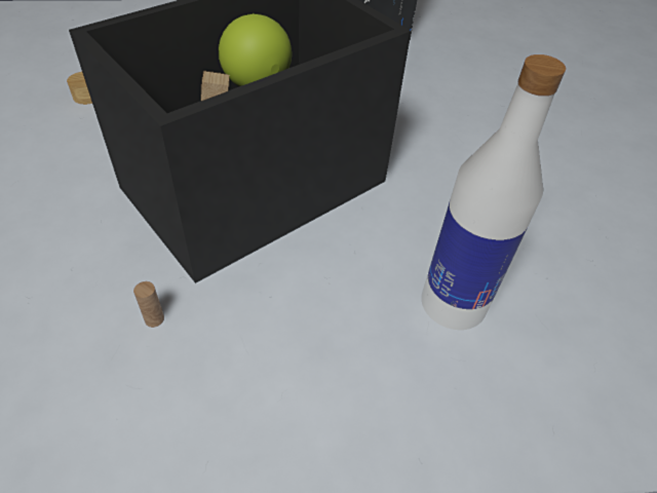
In terms of distance to the camera, between the bottle at (492, 204) and the cube at (214, 84) the larger belongs to the cube.
In this photo, of point (656, 125) and point (112, 48), the one closer to the camera is point (112, 48).
In the real scene, the cylinder at (149, 304) and the cube at (214, 84) are separated by 239 mm, point to point.
When the cylinder at (149, 304) and point (103, 169) are compared by distance to the camera, the closer is the cylinder at (149, 304).
Measured from the camera, point (196, 15) is 626 mm away.
From where the picture was taken, point (301, 69) is about 530 mm away.
In camera coordinates, point (395, 390) has a depth of 549 mm.
